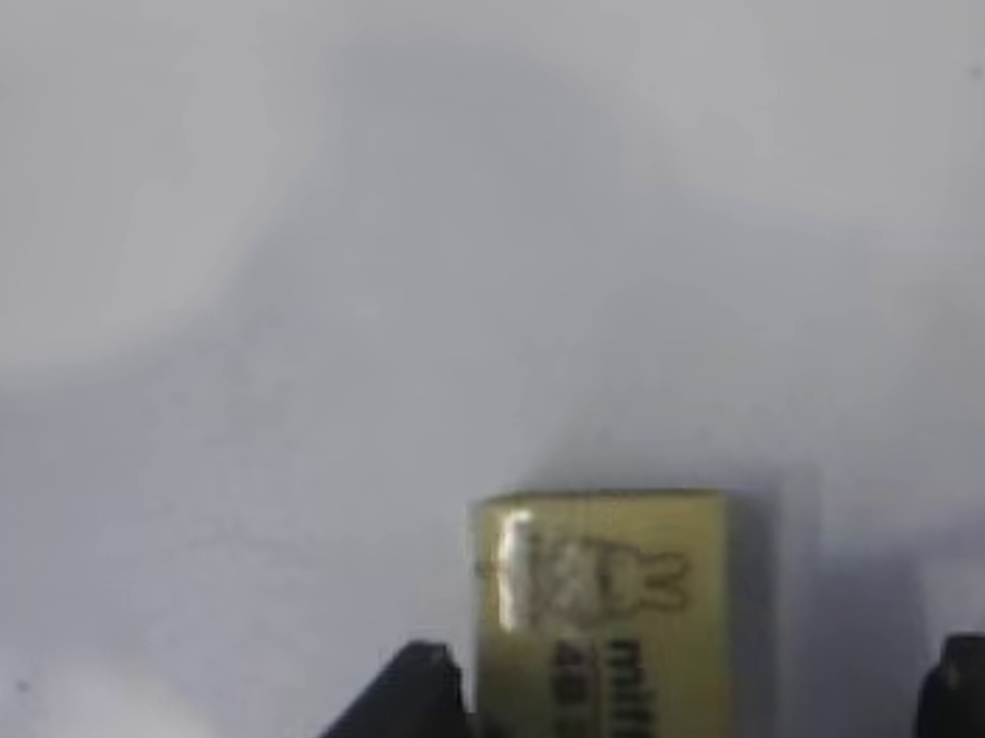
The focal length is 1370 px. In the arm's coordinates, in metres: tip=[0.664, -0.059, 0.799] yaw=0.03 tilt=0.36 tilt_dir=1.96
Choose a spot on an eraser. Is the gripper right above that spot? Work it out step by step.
Eraser: pixel (607, 683)
Where the gripper would land: (681, 679)
Error right in the picture ≈ -0.005 m
Error up in the picture ≈ 0.001 m
Picture right, in the arm's axes = (cos(yaw), sin(yaw)) = (cos(0.03), sin(0.03)) = (1.000, 0.030)
Picture up, in the arm's axes = (-sin(yaw), cos(yaw)) = (-0.030, 1.000)
Move = error right × picture right + error up × picture up = -0.005 × (1.000, 0.030) + 0.001 × (-0.030, 1.000) = (-0.005, 0.001) m
New position = tip + move = (0.664, -0.059) + (-0.005, 0.001) = (0.659, -0.058) m
Length of the move = √((-0.005)² + 0.001²) = 0.005 m
Lined up (within 0.02 m)? 0.005 < 0.02, so yes
